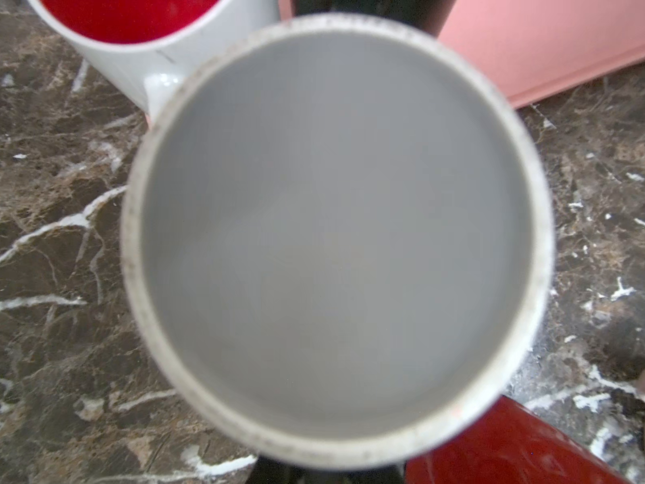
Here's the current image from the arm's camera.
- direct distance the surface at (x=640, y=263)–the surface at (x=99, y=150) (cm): 34
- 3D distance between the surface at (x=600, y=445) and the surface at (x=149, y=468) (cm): 25
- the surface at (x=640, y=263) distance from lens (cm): 16
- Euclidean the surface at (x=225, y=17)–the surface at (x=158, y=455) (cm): 20
